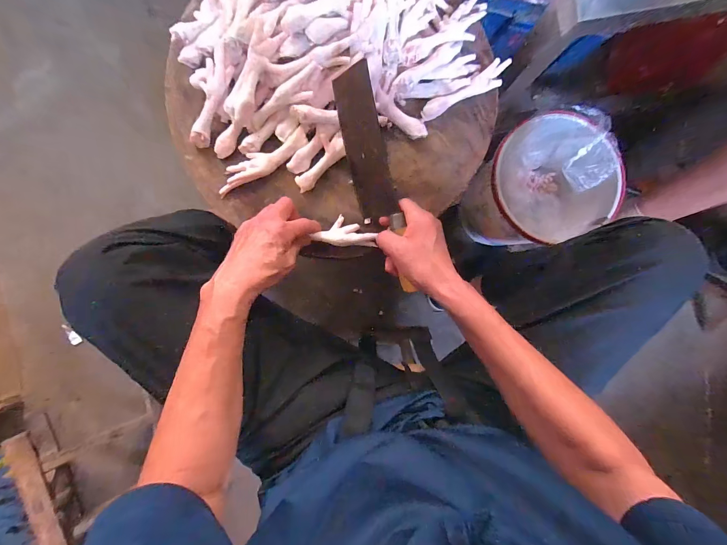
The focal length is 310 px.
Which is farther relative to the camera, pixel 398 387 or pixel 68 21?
pixel 68 21

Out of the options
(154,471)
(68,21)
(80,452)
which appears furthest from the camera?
(68,21)

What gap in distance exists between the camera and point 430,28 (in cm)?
43.0

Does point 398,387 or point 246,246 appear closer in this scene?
point 246,246

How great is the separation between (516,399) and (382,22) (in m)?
0.47

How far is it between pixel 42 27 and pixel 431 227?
4.192 feet

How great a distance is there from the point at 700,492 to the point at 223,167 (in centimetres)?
160.3

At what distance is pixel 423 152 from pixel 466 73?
0.397 feet

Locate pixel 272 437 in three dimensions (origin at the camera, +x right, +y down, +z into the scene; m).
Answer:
(-0.107, 0.193, 0.362)

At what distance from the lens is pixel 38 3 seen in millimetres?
867

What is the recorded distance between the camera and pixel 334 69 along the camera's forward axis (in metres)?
0.41

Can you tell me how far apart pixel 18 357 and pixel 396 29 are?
1017mm

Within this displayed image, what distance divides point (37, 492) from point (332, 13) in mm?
793

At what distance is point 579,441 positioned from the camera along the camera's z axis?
0.28 m

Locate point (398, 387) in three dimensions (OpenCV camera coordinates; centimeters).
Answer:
(4.4, 14.1, 38.0)

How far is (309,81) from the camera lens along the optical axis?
39.5cm

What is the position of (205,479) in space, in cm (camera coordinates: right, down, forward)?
(-15.3, 20.0, 29.9)

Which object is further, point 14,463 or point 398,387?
point 14,463

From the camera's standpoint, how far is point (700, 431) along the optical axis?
38.39 inches

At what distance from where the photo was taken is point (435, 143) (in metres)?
0.45

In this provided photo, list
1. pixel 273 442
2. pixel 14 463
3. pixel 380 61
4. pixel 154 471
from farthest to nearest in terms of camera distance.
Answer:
1. pixel 14 463
2. pixel 380 61
3. pixel 273 442
4. pixel 154 471

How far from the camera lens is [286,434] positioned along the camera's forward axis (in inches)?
14.37

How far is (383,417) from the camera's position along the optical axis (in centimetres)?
34.0
